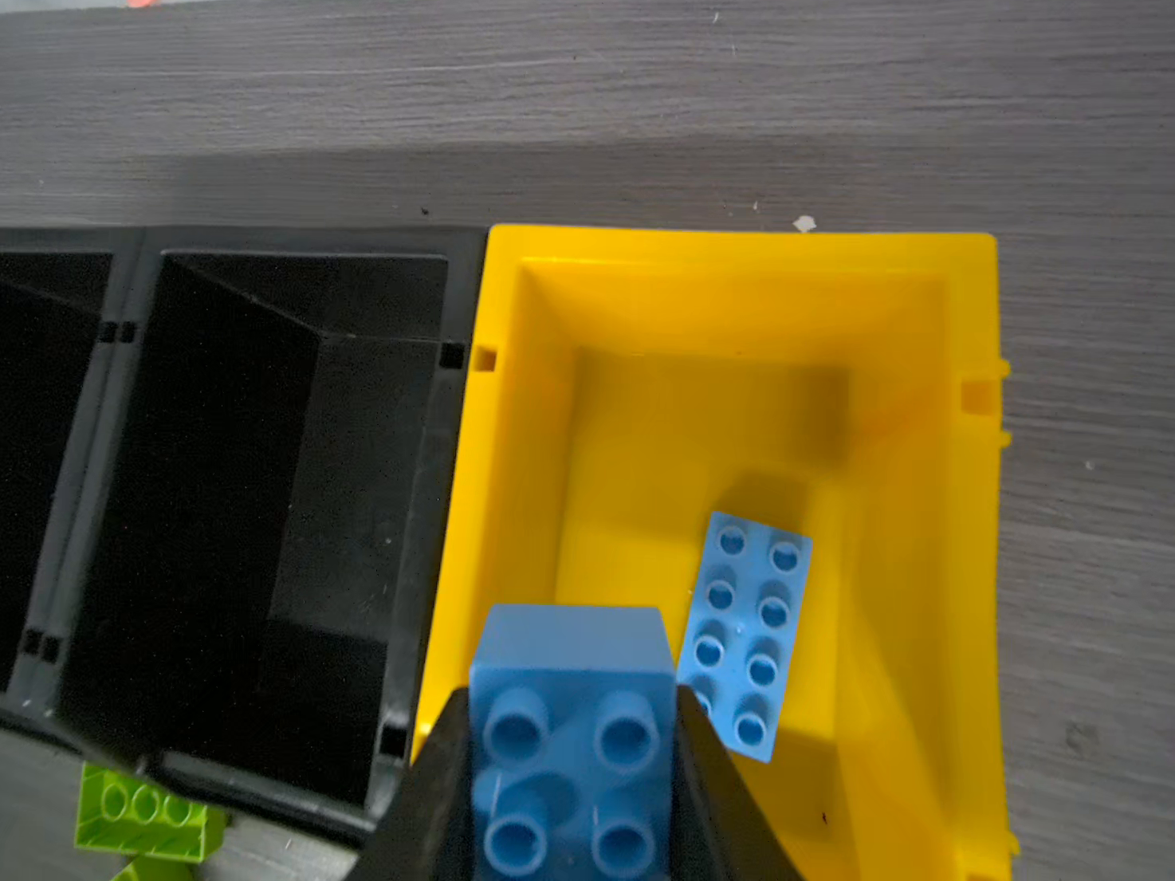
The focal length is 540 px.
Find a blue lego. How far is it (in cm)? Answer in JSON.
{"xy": [746, 603], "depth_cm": 16.4}
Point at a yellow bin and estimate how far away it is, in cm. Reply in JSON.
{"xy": [768, 377], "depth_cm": 19.4}
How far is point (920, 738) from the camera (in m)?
0.115
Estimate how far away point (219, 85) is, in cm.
29.5
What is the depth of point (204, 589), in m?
0.192
